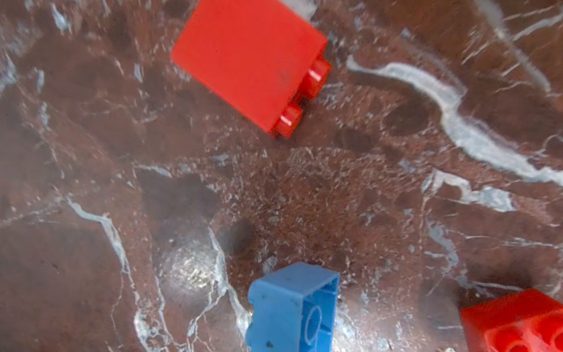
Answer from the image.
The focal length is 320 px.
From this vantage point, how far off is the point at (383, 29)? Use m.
Somewhere near 0.132 m.
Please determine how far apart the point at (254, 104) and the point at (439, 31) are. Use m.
They're about 0.080 m apart.
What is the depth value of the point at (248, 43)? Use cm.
Roughly 10.3 cm from the viewpoint.
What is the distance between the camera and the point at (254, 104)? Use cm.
It's about 10.4 cm away.
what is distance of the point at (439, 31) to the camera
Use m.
Approximately 0.131 m.
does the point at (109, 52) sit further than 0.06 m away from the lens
yep
